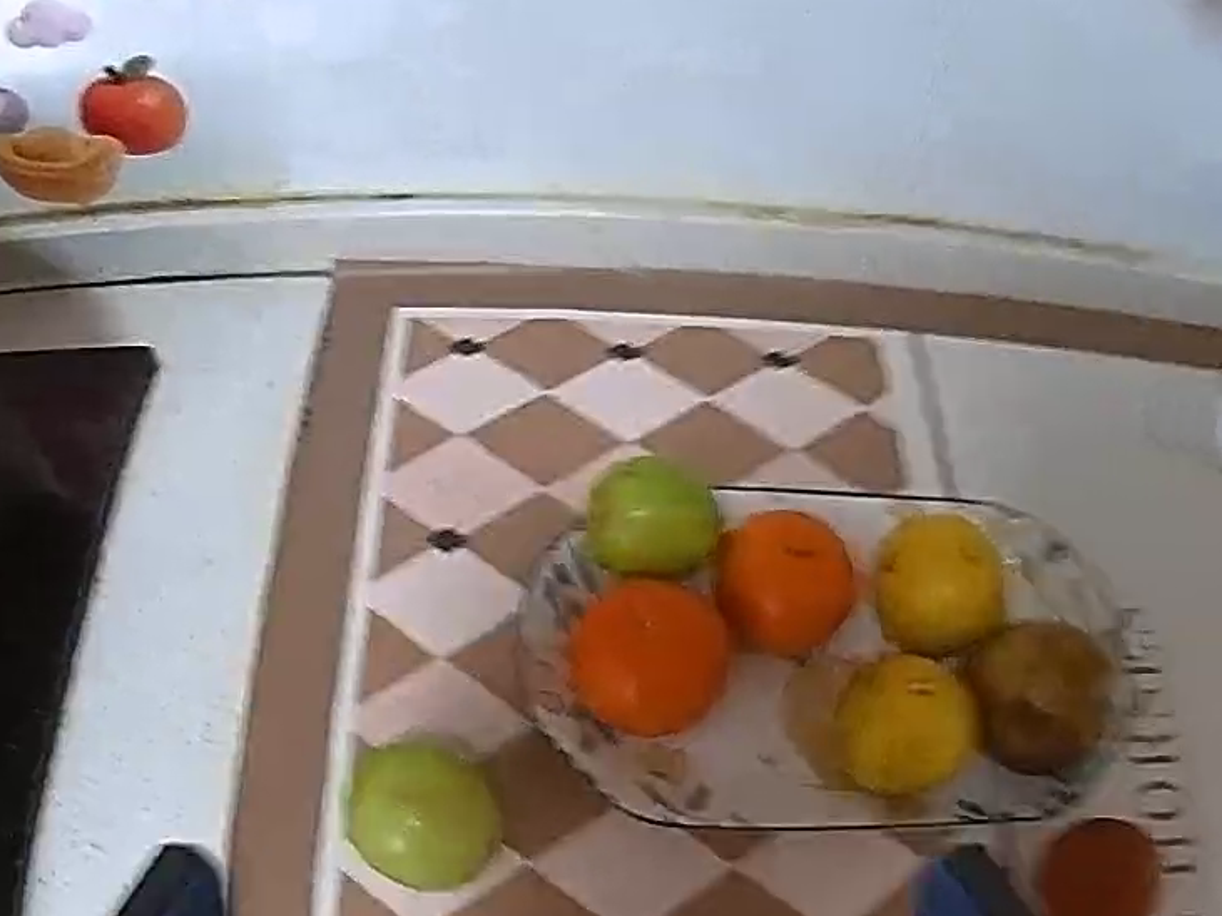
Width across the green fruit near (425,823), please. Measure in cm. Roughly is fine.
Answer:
Roughly 5cm
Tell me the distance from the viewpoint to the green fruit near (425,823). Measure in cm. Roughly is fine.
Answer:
Roughly 35cm
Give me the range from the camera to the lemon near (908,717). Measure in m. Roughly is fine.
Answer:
Roughly 0.37m
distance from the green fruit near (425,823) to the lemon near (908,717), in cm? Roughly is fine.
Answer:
Roughly 18cm
